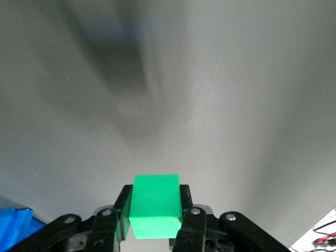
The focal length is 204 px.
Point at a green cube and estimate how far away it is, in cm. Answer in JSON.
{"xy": [156, 206], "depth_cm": 13.2}
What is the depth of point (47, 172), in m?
0.289
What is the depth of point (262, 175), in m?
0.325
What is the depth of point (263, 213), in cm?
43.5
